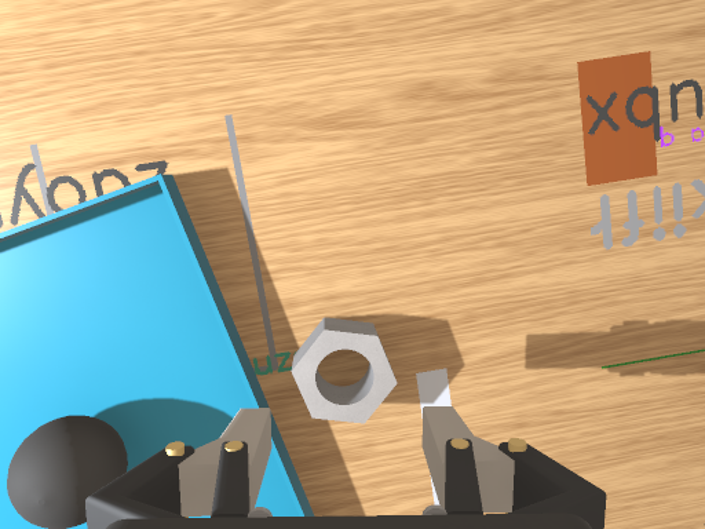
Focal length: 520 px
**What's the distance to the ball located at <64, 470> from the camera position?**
approx. 19.1 centimetres

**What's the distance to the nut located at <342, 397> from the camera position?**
approx. 22.4 centimetres

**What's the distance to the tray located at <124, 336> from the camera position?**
approx. 22.4 centimetres

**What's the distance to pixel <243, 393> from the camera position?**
approx. 23.1 centimetres

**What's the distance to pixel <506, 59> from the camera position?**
approx. 21.8 centimetres

